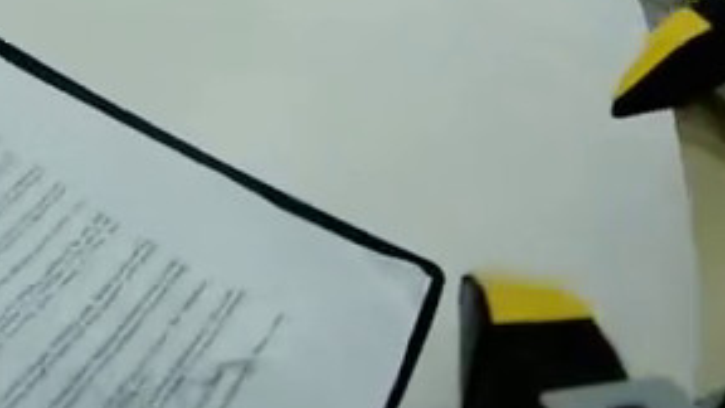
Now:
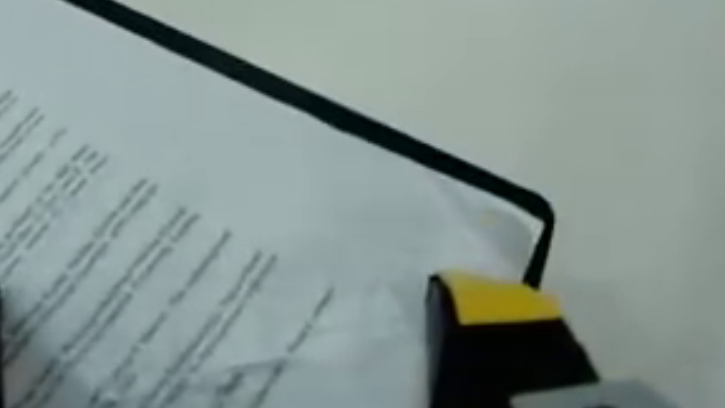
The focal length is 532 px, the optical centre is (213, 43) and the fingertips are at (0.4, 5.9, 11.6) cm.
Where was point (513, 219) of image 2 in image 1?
[416, 277]
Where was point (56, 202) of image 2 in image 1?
[82, 254]
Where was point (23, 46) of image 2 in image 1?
[41, 130]
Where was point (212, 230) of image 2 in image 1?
[197, 276]
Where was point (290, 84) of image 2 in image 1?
[247, 176]
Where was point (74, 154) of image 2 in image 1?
[93, 219]
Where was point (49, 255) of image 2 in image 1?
[77, 292]
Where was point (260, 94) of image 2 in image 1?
[228, 181]
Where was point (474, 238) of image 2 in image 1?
[384, 289]
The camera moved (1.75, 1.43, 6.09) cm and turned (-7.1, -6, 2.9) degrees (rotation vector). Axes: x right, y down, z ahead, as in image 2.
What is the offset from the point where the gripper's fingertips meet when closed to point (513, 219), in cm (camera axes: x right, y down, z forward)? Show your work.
In image 1: (416, 277)
Lens distortion: too large to triangulate
Estimated depth ≈ 12.9 cm
Right of the camera ≈ 8.6 cm
Down from the camera ≈ 5.1 cm
Offset = (right, down, depth) - fingertips = (8.6, 5.1, 12.9) - (0.4, 5.9, 11.6) = (8.2, -0.8, 1.3) cm
Between the fingers? no
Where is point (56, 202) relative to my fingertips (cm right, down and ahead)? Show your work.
In image 1: (82, 254)
Lens distortion: large, but it has little effect on this depth
Without the rotation = (82, 254) rotated by (7.1, 6, -2.9) degrees = (152, 182)
Shift in x = 152 - 56 = 96 px
Pixels from centre = 152 - 213 = -61 px
Depth = (focal length * move right - pixels from centre * move ahead) / shift = (532 * 1.75 - (-61) * 6.09) / 96 = (931 - (-371.49)) / 96 = 1302.49 / 96 = 13.6 cm
Right of the camera ≈ -4.2 cm
Down from the camera ≈ 4.3 cm
Offset = (right, down, depth) - fingertips = (-4.2, 4.3, 13.6) - (0.4, 5.9, 11.6) = (-4.6, -1.6, 2.0) cm
Between the fingers? no
